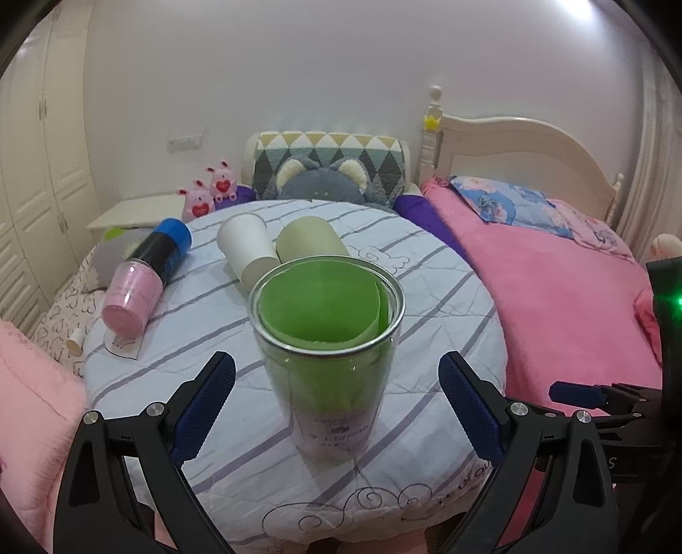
Q1. I'm trying to tell which is farther from the camera, the point at column 352, row 131 or the white paper cup at column 247, row 252. Tell me briefly.
A1. Probably the point at column 352, row 131.

Q2. Tell me how far into the scene the pale green cup at column 311, row 243 sits, measured from the camera. Tell me briefly.
A2. 27.5 cm, roughly.

Q3. Judge whether the point at column 439, row 415 lies more than 27 cm away from the camera. (Y/N)
A3. N

Q4. Would you say the pink bottle at column 132, row 294 or the point at column 371, row 497 is farther from the camera? Tell me briefly.
A4. Looks like the pink bottle at column 132, row 294.

Q5. How far is the white paper cup at column 247, row 252 from the point at column 271, row 104? Tell me briefly.
A5. Just about 114.0 cm.

Q6. Determine whether the point at column 189, row 90 or the point at column 371, row 369 is closer to the camera. Answer in a sentence.
A6. The point at column 371, row 369 is nearer.

